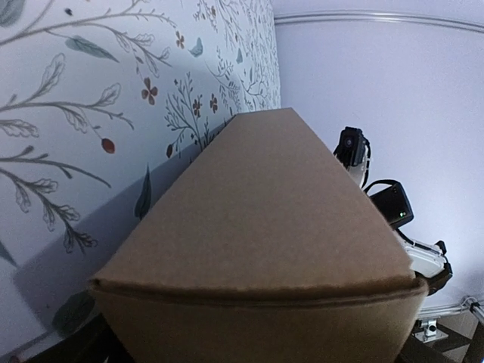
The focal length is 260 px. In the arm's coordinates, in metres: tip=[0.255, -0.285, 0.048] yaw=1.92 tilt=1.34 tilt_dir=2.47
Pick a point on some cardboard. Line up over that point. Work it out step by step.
Cardboard: pixel (265, 260)
Going straight down, the gripper lands at: (135, 293)
Offset right in the image ≈ -0.041 m, after correcting for the viewing angle (in raw pixels, the point is right of the landing spot)
Offset up in the image ≈ 0.031 m
Image right, in the arm's axes = (cos(yaw), sin(yaw)) = (cos(1.92), sin(1.92)) = (-0.342, 0.940)
Image up, in the arm's axes = (-sin(yaw), cos(yaw)) = (-0.940, -0.342)
Move = offset right * image right + offset up * image up = -0.041 * (-0.342, 0.940) + 0.031 * (-0.940, -0.342) = (-0.015, -0.049) m
New position = tip + move = (0.255, -0.285) + (-0.015, -0.049) = (0.240, -0.334) m
Length of the move = sqrt((-0.015)^2 + (-0.049)^2) = 0.051 m
Lined up before moving (within 0.02 m)? 0.051 >= 0.02, so no
